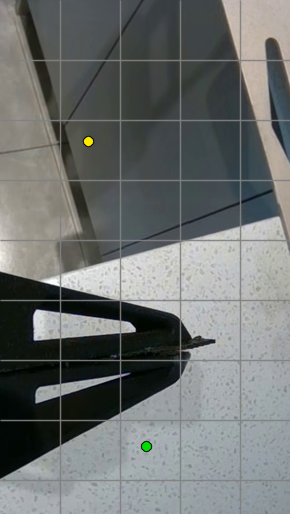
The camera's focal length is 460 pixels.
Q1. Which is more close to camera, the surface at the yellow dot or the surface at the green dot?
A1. the surface at the green dot

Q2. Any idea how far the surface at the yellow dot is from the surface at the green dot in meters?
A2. roughly 0.685 m

